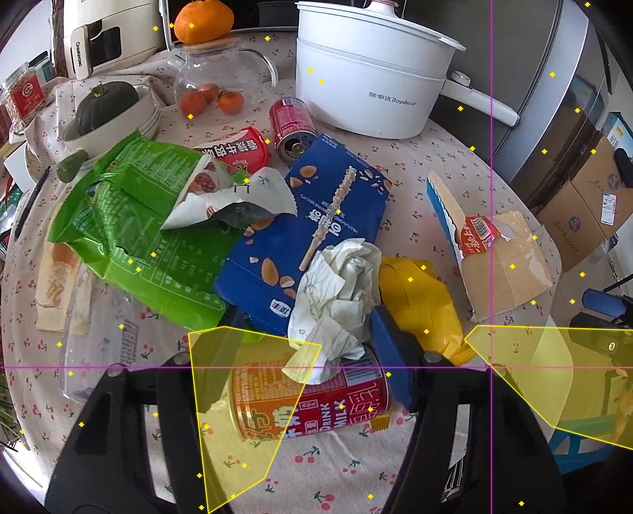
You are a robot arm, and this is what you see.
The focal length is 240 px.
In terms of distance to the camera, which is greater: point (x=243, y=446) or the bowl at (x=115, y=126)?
the bowl at (x=115, y=126)
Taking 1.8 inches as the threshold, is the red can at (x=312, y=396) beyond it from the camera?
yes
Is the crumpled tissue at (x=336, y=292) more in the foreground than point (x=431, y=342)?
yes
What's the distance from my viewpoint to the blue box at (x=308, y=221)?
7.0 inches
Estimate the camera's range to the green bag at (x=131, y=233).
4.9 inches
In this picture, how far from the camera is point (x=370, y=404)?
4.2 inches
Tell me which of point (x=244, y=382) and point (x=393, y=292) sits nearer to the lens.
point (x=244, y=382)
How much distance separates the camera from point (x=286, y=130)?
9.0 inches
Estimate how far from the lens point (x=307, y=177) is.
7.6 inches
